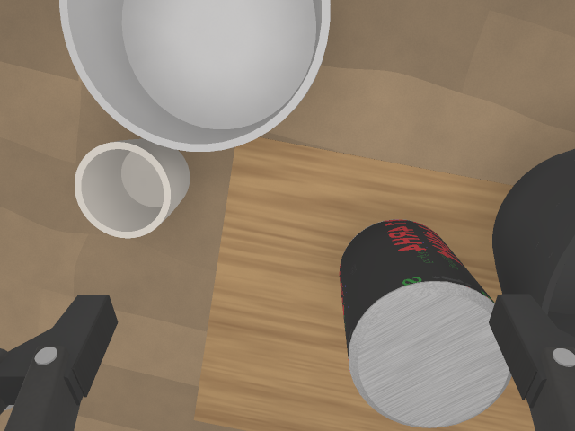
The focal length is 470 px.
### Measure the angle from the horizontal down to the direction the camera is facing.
75 degrees

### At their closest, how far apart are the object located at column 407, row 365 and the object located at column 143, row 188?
11 centimetres

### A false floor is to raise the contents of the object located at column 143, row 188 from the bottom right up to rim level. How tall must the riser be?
5 centimetres

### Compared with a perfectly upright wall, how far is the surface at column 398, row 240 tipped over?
0 degrees

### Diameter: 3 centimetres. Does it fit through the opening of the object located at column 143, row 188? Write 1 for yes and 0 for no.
1

